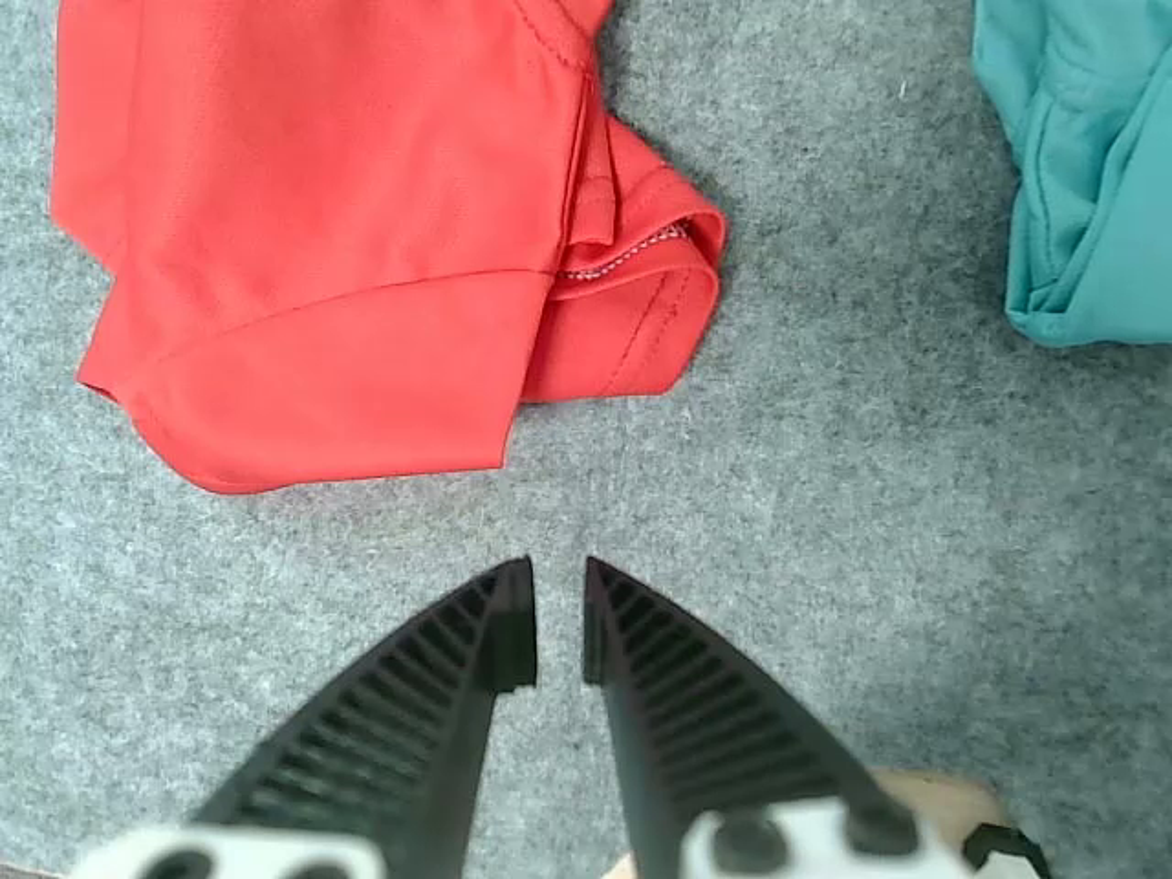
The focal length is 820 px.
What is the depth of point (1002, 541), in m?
0.229
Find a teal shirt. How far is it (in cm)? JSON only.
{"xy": [1081, 165], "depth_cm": 20.6}
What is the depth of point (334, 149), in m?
0.224
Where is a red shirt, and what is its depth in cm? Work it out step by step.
Pixel: (350, 240)
Opposite edges: (83, 247), (722, 247)
Apparent span = 722 - 83 = 639 px
True span ≈ 19.7 cm
Distance = focal length · true span / apparent span = 820 · 19.7 / 639 = 25.3 cm
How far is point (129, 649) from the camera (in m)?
0.277
